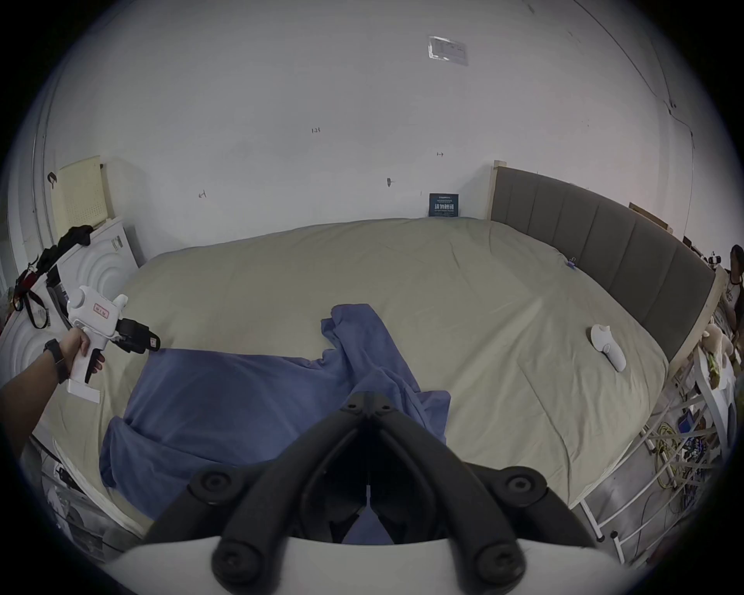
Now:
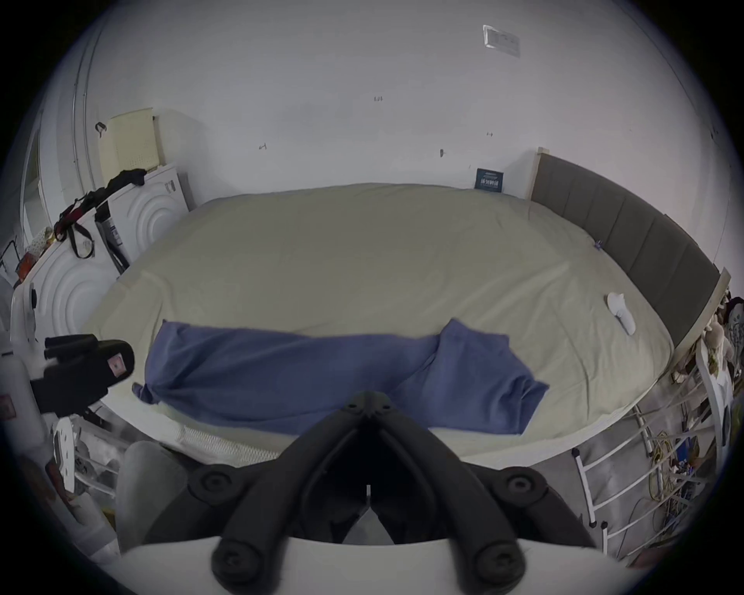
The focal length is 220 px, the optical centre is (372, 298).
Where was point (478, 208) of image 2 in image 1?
[431, 242]
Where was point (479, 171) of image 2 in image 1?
[432, 196]
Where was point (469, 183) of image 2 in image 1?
[422, 211]
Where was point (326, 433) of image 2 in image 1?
on the gripper
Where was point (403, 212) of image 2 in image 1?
[342, 264]
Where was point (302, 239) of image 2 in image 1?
[227, 315]
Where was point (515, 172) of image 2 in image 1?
[471, 191]
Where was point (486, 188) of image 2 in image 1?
[440, 214]
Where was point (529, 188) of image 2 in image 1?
[487, 207]
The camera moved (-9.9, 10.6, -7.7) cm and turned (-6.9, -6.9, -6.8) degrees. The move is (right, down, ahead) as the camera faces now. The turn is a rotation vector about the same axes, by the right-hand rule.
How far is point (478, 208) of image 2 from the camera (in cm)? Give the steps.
Match in image 1: (431, 242)
Lens distortion: too large to triangulate
Estimated depth ≈ 76.7 cm
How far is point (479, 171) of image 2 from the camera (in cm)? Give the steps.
Match in image 1: (432, 196)
Lens distortion: too large to triangulate
Estimated depth ≈ 102.6 cm
